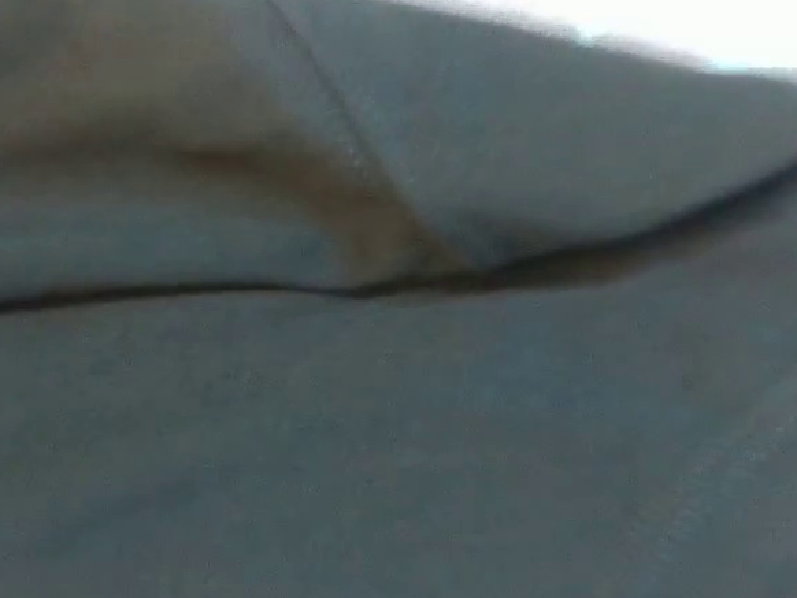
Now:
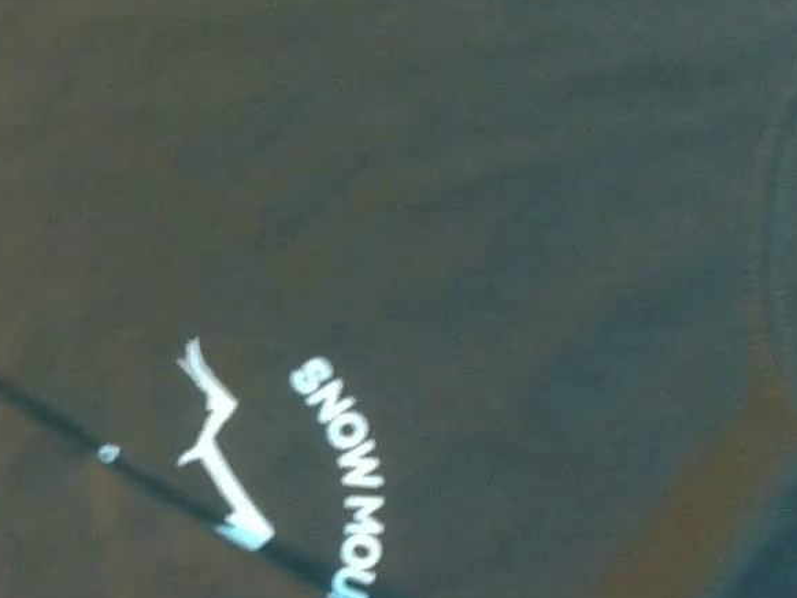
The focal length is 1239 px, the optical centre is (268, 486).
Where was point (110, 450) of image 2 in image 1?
out of view
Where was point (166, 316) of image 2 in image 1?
out of view
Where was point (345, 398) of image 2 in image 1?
out of view
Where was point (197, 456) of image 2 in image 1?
out of view
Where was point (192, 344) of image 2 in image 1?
out of view
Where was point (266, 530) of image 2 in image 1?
out of view
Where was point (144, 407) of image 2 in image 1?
out of view
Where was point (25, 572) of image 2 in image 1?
out of view
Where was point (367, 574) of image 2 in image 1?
out of view
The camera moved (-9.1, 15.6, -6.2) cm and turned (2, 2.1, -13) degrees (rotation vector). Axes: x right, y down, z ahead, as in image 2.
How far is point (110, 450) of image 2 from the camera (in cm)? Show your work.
Match in image 1: out of view, so can't triangulate
Depth: about 32.1 cm
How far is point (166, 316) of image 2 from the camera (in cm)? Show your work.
Match in image 1: out of view, so can't triangulate
Depth: about 32.1 cm
